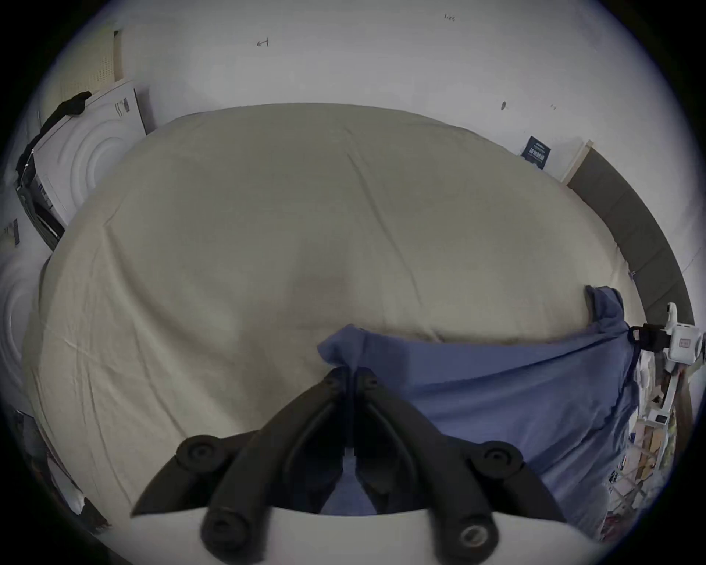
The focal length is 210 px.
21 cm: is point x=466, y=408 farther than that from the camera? No.
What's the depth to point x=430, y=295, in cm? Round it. 18
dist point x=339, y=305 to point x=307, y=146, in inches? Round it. 12
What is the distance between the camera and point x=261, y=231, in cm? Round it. 19
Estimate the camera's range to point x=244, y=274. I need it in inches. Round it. 7
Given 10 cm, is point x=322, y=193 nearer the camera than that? No.
